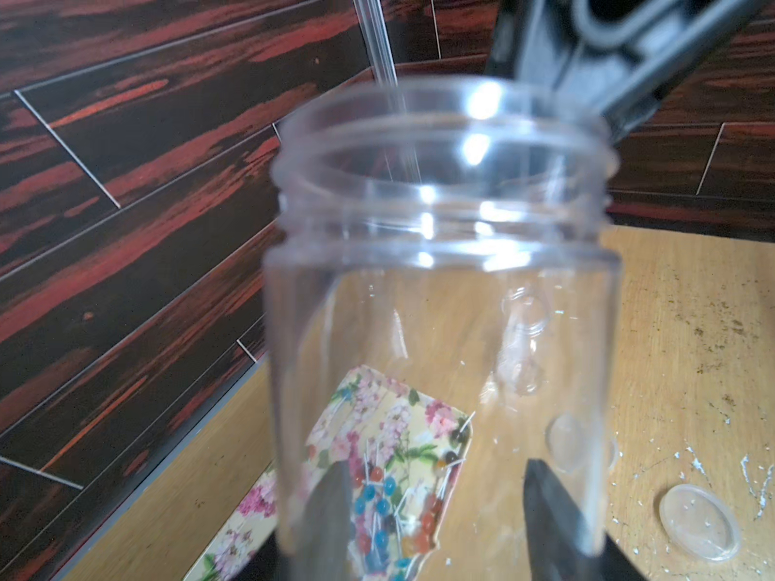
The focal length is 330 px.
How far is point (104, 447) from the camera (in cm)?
38.4
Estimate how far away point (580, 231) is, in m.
0.091
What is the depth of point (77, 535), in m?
0.379
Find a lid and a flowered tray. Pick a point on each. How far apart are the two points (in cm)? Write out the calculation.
Lid: pixel (699, 523), depth ≈ 29.2 cm
Flowered tray: pixel (399, 436), depth ≈ 6.5 cm
Difference in the image plane ≈ 29.8 cm
Depth difference = 29.2 − 6.5 = 22.7 cm
Distance = √(difference in the image plane² + depth difference²) = √(29.8² + 22.7²) = 37.5 cm
